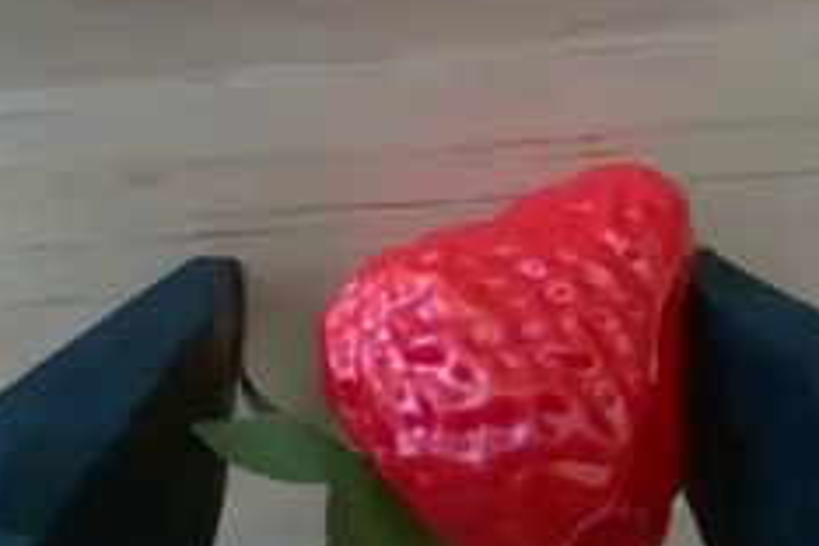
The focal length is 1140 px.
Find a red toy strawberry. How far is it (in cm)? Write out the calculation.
Position in the image: (502, 334)
Edge pixels: (323, 344), (676, 479)
Size in pixels = √((676 − 323)² + (479 − 344)²) = 378 px
Real size ≈ 2.9 cm
Depth = focal length × real size / size in pixels = 1140 × 2.9 / 378 = 8.7 cm
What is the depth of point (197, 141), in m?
0.099
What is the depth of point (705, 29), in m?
0.096
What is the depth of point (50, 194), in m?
0.101
